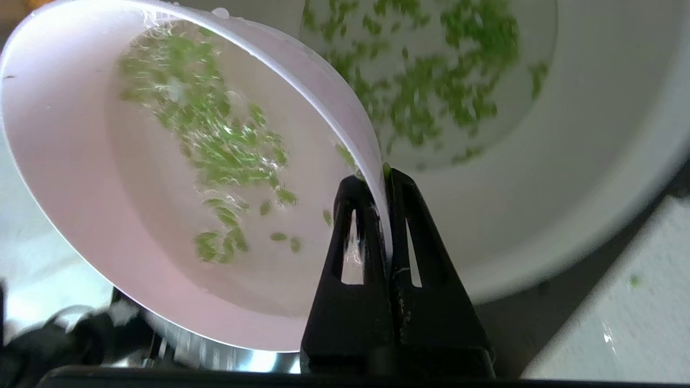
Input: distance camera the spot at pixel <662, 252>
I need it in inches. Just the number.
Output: 10.9
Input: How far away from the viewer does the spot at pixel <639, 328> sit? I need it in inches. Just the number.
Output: 11.8
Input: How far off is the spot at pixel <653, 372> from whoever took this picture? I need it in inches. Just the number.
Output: 12.1
